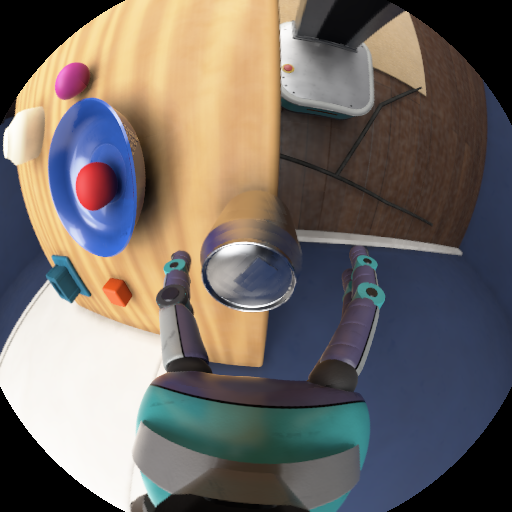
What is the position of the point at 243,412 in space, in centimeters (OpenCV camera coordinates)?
(-0.3, 3.3, 2.6)

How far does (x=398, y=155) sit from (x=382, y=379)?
1159 mm

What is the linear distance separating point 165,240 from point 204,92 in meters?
0.17

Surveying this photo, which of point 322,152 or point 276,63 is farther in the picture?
point 322,152

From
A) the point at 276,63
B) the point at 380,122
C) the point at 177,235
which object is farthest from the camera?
the point at 380,122

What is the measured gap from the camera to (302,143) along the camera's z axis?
29.39 inches

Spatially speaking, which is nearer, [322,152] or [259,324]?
[259,324]

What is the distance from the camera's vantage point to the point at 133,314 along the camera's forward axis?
321 mm

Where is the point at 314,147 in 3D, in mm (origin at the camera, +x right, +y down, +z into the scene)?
(307, -570, 751)

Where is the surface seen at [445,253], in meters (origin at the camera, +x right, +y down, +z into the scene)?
(1.805, -0.024, 0.933)

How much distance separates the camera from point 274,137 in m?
0.12

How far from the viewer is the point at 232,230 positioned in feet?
0.30

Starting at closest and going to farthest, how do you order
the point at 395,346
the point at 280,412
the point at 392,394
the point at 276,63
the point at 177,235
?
1. the point at 280,412
2. the point at 276,63
3. the point at 177,235
4. the point at 392,394
5. the point at 395,346

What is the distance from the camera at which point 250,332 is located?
303 mm

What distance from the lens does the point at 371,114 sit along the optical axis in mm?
573

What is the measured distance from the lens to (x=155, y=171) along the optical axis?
144 mm

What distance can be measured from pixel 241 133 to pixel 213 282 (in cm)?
12.4

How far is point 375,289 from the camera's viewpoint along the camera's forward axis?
0.07 m

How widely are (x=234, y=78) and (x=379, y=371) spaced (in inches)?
28.73

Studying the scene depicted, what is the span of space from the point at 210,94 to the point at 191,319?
0.17 metres

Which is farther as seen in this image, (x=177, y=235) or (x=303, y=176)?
(x=303, y=176)

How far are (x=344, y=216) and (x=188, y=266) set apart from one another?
1073 millimetres

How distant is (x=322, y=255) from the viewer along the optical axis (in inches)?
35.24
